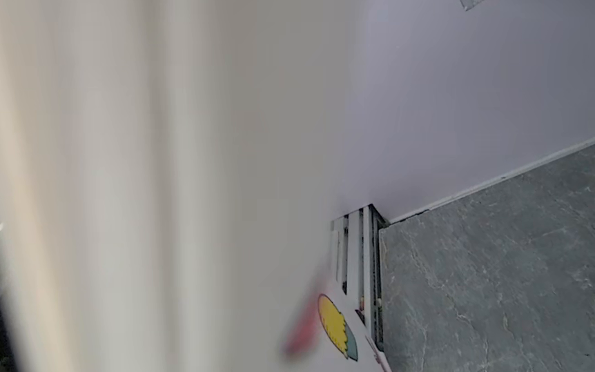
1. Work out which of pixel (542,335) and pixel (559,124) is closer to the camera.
pixel (542,335)
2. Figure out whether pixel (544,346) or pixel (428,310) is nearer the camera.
pixel (544,346)
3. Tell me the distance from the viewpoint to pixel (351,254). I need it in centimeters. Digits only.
81.4
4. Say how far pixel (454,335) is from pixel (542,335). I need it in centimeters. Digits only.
9.0
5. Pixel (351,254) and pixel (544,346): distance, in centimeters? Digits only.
31.3
